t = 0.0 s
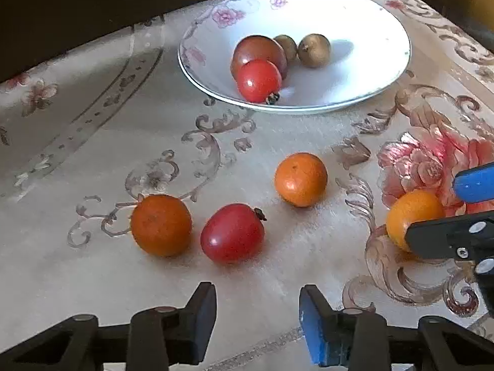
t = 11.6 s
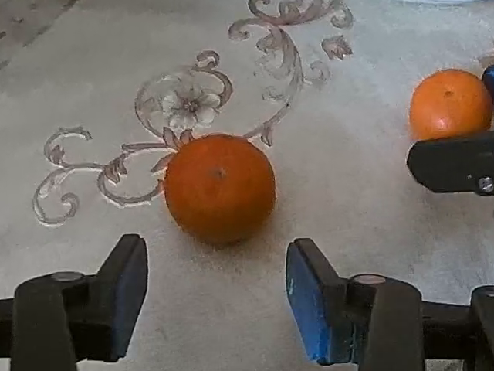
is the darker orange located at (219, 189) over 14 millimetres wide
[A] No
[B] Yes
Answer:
[B]
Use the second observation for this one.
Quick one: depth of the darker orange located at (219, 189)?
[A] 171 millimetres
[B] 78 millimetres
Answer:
[A]
